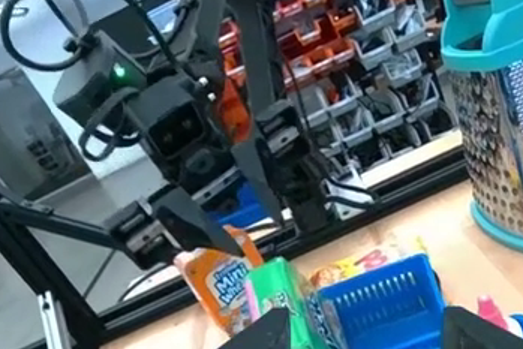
Input: Q: in the tool frame, how should the end effector translate to align with the teal handle at (519, 23) in millimetres? Roughly is fine. Digits only. Count right and down as positive.
Output: +147, -85
Input: Determine whether the basket at (390, 301) is within 700 millimeters of the end-effector fingertips. Write 1 for yes and 0 for no.
Output: 1
Input: Estimate the distance from the fingertips to the orange packet at (213, 270). (Unit: millimetres) Roughly is fine. Digits only.
Output: 394
Input: How far does the arm still need to advance before the fingertips are even with the teal handle at (519, 23) in millimetres? Roughly is fine. Digits only.
Output: 318
